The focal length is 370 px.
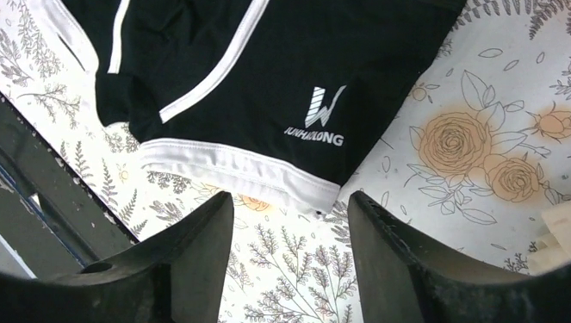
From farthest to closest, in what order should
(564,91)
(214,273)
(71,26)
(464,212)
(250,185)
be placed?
(71,26) > (250,185) > (464,212) > (564,91) > (214,273)

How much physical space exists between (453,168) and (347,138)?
2.79 inches

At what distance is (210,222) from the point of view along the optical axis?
0.110m

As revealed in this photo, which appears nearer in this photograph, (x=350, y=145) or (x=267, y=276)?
(x=350, y=145)

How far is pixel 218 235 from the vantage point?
0.401 ft

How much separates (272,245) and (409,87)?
151mm

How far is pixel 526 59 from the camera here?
21.0 centimetres

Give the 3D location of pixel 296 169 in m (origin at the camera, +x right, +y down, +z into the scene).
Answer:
(0.008, 0.005, 0.253)

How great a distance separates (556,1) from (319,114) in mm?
148

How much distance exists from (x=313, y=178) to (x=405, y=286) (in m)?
0.171

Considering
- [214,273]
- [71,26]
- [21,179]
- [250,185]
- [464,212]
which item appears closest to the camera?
[214,273]

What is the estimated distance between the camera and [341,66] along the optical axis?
0.236m

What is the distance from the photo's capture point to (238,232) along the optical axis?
0.294m

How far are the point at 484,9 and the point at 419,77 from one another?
0.052m

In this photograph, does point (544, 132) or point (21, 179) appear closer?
point (544, 132)

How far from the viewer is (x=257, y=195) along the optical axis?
27.9 cm

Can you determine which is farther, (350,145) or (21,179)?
(21,179)

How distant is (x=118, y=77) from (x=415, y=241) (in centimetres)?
27.5

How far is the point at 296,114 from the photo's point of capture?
0.851 ft

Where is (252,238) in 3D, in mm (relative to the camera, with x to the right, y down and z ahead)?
(-25, 59, 291)

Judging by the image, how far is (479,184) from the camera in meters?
0.229

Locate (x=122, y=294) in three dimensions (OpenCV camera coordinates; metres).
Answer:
(-0.024, 0.020, 0.056)

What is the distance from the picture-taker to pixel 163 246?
0.090m
